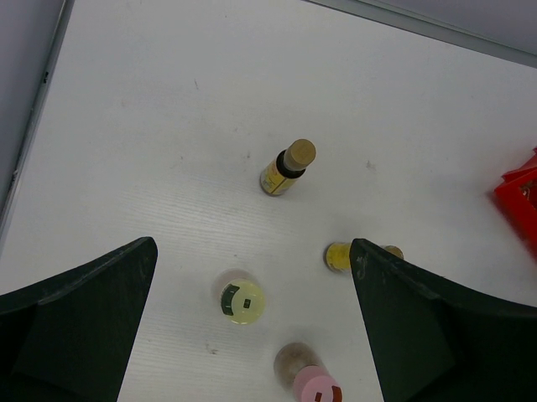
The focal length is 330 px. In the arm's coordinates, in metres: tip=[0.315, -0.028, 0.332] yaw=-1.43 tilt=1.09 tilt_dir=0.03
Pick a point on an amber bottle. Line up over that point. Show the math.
Amber bottle: at (285, 167)
Spot straight below the gripper: (215, 260)
Error right in the picture ≈ 0.068 m
Error up in the picture ≈ 0.100 m
Picture right, in the arm's axes = (cos(yaw), sin(yaw)) = (cos(-1.43), sin(-1.43)) = (0.140, -0.990)
Picture up, in the arm's axes = (-sin(yaw), cos(yaw)) = (0.990, 0.140)
Move = error right × picture right + error up × picture up = 0.068 × (0.140, -0.990) + 0.100 × (0.990, 0.140) = (0.109, -0.053) m
Goal = tip + move = (0.315, -0.028) + (0.109, -0.053) = (0.424, -0.081) m
Length of the move = √(0.109² + (-0.053)²) = 0.121 m
Lined up before the move (within 0.02 m)? 0.121 ≥ 0.02, so no
